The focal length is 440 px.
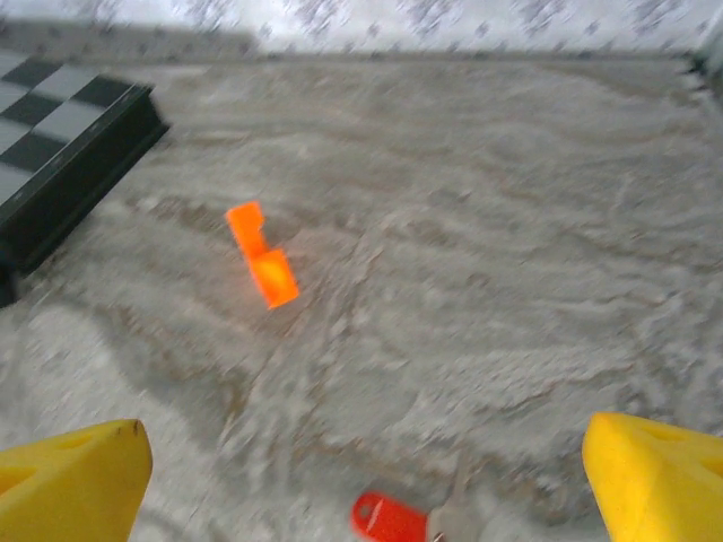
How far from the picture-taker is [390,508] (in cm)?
23.0

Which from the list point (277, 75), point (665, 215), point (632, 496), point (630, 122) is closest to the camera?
point (632, 496)

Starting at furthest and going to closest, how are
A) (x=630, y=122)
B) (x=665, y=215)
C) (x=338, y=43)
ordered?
1. (x=338, y=43)
2. (x=630, y=122)
3. (x=665, y=215)

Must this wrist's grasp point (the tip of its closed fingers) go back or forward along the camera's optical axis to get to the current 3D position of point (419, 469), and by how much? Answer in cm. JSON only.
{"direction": "forward", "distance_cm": 15.0}

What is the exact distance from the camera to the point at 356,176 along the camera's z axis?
368 mm

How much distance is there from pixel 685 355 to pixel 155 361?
13.26 inches

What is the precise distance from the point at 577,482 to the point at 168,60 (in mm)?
533

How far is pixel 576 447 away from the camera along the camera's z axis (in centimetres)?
24.7

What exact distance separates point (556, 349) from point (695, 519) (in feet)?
0.746

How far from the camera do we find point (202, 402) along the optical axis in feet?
0.872

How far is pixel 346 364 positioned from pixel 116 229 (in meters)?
0.213

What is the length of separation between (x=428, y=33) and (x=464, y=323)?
0.340 m

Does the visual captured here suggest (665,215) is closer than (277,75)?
Yes

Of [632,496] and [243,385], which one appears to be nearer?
[632,496]

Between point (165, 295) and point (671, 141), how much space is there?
439 millimetres

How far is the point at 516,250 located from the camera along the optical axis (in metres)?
0.324

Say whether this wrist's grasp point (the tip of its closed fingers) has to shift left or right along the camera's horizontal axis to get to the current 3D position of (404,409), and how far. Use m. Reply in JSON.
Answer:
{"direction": "right", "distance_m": 0.024}

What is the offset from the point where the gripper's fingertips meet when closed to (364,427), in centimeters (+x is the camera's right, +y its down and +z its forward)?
(0.0, 5.5, 16.3)

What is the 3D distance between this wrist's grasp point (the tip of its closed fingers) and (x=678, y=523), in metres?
0.055

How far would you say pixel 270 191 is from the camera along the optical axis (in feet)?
1.183

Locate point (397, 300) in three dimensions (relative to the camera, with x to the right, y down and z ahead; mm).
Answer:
(23, 20, 302)

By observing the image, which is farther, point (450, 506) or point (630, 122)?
point (630, 122)

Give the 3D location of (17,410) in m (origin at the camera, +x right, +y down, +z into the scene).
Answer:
(-0.210, 0.084, 0.265)

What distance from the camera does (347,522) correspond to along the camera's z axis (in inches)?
9.03

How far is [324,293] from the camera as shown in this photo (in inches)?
12.06

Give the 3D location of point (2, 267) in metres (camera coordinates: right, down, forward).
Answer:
(-0.248, -0.003, 0.301)

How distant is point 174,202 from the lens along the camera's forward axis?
356 millimetres
